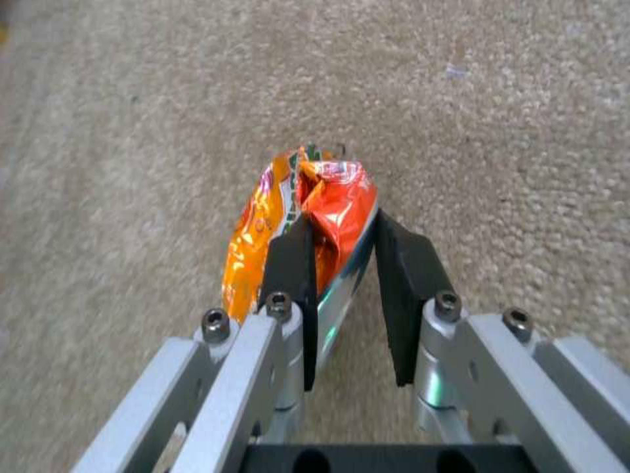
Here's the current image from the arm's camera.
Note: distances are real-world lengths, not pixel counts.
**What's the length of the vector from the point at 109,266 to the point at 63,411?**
~0.083 m

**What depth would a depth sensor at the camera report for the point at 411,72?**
~0.168 m

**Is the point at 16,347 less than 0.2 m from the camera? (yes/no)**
No

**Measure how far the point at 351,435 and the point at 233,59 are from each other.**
~0.199 m

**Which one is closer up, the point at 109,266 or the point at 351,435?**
The point at 351,435

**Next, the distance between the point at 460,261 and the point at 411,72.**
~0.080 m

